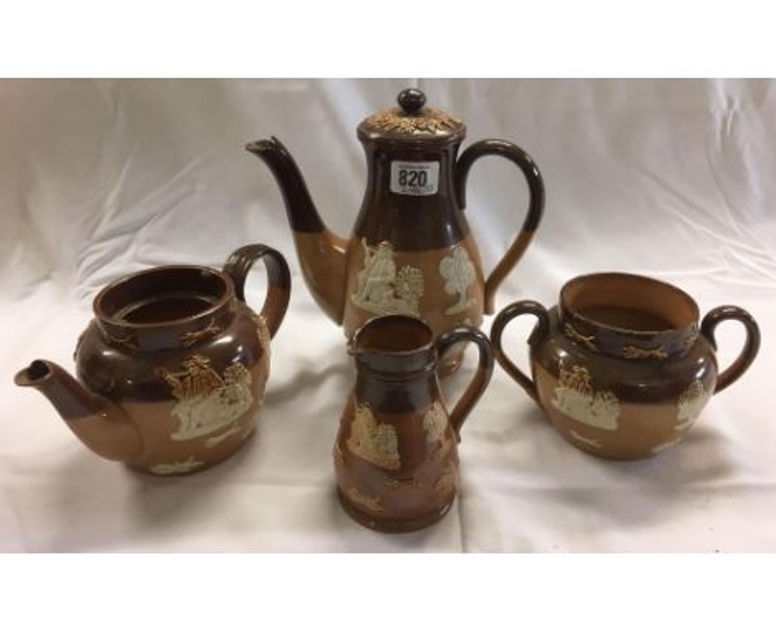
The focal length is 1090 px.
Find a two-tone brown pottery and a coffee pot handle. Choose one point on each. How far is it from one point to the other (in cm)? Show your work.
Two-tone brown pottery: at (403, 222), depth: about 78.2 cm
Coffee pot handle: at (531, 211), depth: about 82.1 cm
Gap in the image plane: about 9.8 cm
Depth gap = 82.1 - 78.2 = 3.9 cm
Distance = sqrt(gap in the image plane^2 + depth gap^2) = sqrt(9.8^2 + 3.9^2) = 10.5 cm
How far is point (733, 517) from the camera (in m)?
0.730
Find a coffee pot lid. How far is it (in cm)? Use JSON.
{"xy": [412, 121], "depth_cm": 76.5}
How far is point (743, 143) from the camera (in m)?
1.074
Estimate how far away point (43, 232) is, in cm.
104.1
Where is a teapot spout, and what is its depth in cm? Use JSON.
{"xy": [307, 231], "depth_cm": 83.1}
